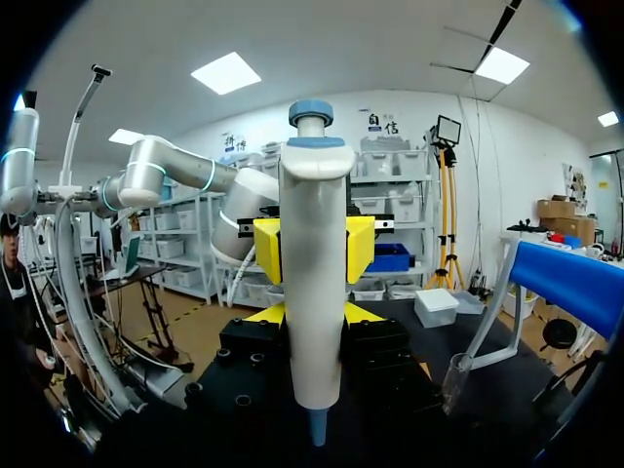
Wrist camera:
**Estimate how far from the lens point 393,273 is. Use m. No need to be exact.**
That's 1.7 m.

**Estimate the distance between the camera and point 198,94. Use m. No need to be exact.**
It's about 1.8 m away.

**How far is it from point 198,94 over to point 393,273, in m? No need to be exact.**
approx 3.0 m

**Could you figure out which of point 198,265 and point 197,366 is farther away?**
Farther: point 198,265

**What's the range from the camera to point 208,105, in m? No need to be exact.**
Somewhere near 2.2 m.

**Checking: how far is point 253,273 from my camera right now, in m? No need to be exact.**
That's 2.4 m.

**How far back from the lens is point 446,309, in m? No need to be exact.**
Close to 0.4 m.

**Estimate, in the real 3D scene, the distance from point 198,265 to point 197,366. Use m. No need to be exact.**
1.4 m

